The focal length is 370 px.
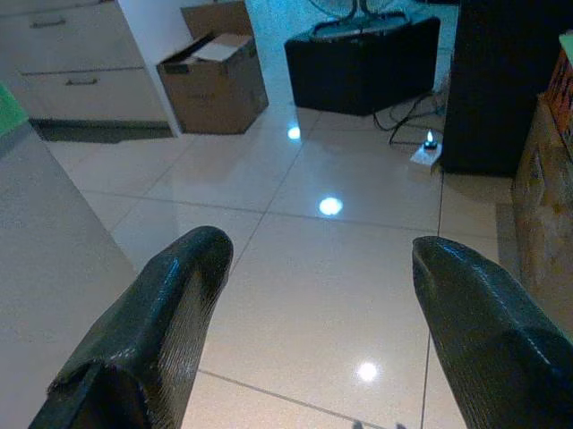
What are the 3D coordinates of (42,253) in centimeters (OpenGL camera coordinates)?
(-36.5, -5.7, -53.2)

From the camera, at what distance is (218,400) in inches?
30.74

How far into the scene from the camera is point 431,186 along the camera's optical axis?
3.660 feet

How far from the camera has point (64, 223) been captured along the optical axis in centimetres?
56.1

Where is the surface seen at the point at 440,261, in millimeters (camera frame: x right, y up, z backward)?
(36, -11, -87)

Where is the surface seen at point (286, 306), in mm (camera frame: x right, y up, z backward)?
(-8, -230, -910)

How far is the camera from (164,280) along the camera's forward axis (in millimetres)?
71

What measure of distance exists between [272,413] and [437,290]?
2.533 feet

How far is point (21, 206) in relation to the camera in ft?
1.633

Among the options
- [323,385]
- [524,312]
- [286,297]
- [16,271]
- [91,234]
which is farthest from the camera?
[286,297]

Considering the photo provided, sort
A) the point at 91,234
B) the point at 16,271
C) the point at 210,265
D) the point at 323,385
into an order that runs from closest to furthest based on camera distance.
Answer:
the point at 210,265 < the point at 16,271 < the point at 91,234 < the point at 323,385

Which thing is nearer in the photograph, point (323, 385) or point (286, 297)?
point (323, 385)

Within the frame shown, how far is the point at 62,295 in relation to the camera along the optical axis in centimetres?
56.7

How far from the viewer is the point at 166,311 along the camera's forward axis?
2.55 inches

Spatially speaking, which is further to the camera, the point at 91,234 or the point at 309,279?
the point at 309,279

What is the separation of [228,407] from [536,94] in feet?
3.351

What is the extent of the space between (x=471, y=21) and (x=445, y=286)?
0.961 m

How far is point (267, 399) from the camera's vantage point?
30.17 inches

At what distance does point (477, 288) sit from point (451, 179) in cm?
115.5

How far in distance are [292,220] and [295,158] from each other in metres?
0.318

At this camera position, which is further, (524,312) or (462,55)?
(462,55)

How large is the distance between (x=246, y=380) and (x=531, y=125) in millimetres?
936

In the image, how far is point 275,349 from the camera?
838 millimetres
